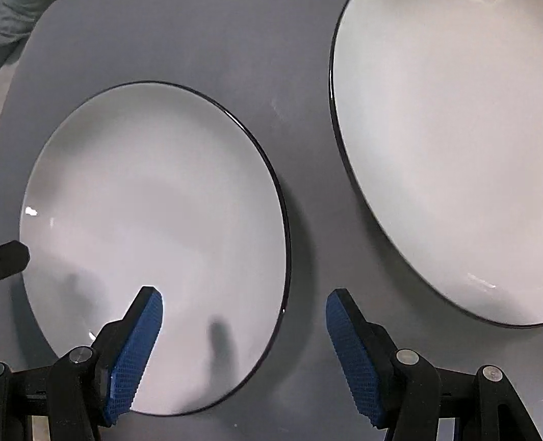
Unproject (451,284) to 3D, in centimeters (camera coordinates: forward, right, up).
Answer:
(10.2, 6.8, -2.4)

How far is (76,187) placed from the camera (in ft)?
0.56

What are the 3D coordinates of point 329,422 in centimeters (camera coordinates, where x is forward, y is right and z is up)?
(14.8, 3.5, -11.3)

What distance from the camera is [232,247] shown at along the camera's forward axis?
0.15 meters

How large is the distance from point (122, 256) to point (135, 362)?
10.0cm

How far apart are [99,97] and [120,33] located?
0.247 ft

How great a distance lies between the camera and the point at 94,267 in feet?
0.56

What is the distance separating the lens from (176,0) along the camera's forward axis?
0.555 ft

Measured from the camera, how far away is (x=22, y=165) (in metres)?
0.20

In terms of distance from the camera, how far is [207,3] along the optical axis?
0.16 metres

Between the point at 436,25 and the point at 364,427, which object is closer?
the point at 436,25

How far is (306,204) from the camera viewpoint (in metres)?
0.15

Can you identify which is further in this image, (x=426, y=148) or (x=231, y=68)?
(x=231, y=68)

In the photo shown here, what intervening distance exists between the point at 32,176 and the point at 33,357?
16.6 centimetres

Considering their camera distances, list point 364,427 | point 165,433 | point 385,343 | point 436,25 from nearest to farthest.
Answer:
point 385,343 < point 436,25 < point 364,427 < point 165,433

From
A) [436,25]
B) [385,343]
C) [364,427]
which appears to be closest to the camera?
[385,343]

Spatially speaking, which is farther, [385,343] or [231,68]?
[231,68]

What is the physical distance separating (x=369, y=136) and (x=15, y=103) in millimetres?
303

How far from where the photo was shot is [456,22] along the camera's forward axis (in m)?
0.11

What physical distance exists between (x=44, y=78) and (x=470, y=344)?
0.36 metres

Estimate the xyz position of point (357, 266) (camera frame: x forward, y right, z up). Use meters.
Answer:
(0.147, 0.041, -0.022)

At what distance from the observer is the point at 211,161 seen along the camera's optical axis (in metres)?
0.14
